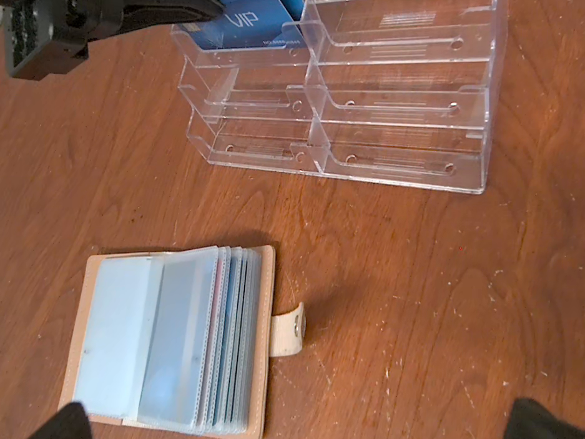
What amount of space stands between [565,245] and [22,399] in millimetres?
381

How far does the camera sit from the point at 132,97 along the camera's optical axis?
0.391 m

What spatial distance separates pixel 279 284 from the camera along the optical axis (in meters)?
0.267

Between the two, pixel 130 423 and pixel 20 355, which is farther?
pixel 20 355

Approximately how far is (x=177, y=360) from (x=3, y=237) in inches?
10.63

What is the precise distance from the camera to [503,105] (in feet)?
0.780

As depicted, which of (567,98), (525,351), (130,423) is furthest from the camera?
(130,423)

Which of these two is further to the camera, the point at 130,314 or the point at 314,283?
the point at 130,314

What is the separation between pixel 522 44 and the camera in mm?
243

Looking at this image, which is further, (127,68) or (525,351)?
(127,68)

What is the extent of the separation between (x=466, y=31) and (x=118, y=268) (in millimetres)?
283

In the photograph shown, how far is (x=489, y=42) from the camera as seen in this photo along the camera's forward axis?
25.1 centimetres

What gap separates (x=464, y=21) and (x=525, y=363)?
0.194 metres

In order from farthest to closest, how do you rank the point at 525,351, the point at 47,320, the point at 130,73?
the point at 130,73
the point at 47,320
the point at 525,351

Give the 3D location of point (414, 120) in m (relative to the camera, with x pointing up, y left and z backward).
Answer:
(0.058, -0.077, -0.258)

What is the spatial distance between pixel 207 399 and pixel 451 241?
0.505 feet

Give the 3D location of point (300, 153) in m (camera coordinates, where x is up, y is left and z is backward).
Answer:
(0.044, -0.006, -0.288)

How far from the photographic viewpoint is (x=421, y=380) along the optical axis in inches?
8.55

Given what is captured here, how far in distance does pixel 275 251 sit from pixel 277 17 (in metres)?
0.134

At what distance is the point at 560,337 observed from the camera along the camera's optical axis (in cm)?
19.7

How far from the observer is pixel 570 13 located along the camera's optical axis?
237 mm

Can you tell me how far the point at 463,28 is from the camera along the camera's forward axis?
0.262 m

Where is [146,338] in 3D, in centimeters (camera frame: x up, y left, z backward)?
(-7.0, 9.3, -27.7)
